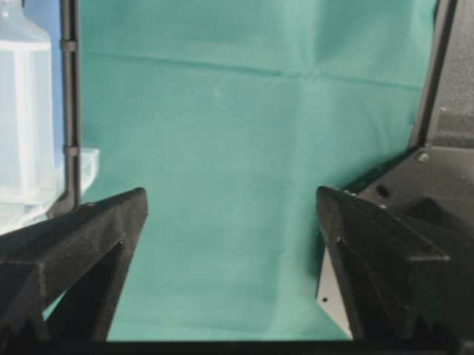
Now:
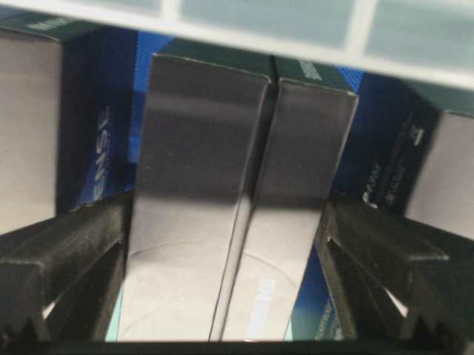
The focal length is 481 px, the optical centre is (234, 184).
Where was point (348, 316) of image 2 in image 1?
moved
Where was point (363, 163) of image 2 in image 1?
out of view
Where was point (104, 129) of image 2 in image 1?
out of view
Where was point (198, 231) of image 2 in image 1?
out of view
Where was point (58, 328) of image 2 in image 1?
on the gripper
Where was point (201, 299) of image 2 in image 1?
out of view
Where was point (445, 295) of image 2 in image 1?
on the gripper
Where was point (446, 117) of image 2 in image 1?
out of view
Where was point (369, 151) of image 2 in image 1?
out of view
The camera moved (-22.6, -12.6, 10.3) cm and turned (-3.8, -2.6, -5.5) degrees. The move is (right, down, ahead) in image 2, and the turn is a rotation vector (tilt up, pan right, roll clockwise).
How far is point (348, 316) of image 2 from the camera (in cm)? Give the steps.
Same point in image 1: it moved, so can't triangulate
Depth by eye ≈ 12.4 cm
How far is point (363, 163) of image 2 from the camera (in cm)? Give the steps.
Same point in image 1: out of view, so can't triangulate
Depth by eye ≈ 18.1 cm
